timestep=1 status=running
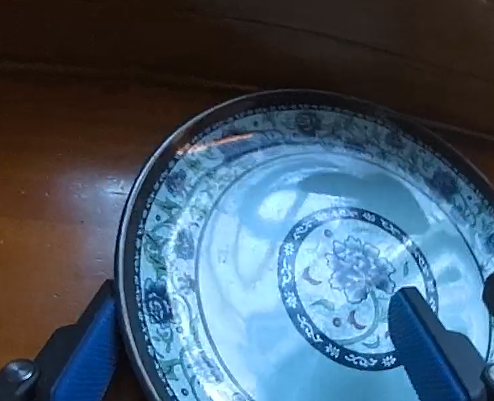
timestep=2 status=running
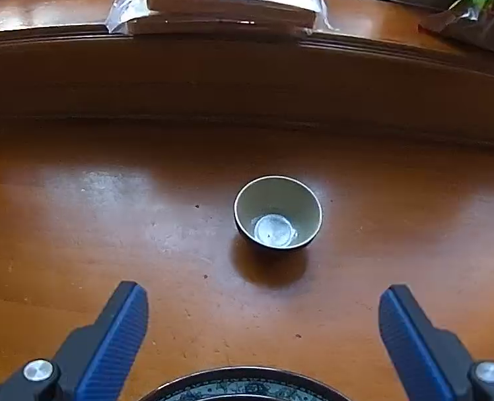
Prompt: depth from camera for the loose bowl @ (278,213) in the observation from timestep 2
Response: 30.2 cm

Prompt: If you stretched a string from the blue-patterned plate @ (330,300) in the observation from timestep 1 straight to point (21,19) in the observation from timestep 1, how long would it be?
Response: 17.6 cm

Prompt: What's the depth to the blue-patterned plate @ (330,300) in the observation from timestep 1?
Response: 13.8 cm

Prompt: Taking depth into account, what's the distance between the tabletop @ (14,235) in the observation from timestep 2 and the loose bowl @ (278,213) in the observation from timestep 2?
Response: 21.1 cm

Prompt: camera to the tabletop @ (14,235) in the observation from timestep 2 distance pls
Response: 28.6 cm

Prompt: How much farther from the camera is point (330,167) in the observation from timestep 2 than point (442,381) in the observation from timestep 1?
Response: 26.7 cm

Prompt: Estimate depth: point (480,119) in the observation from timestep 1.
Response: 21.8 cm

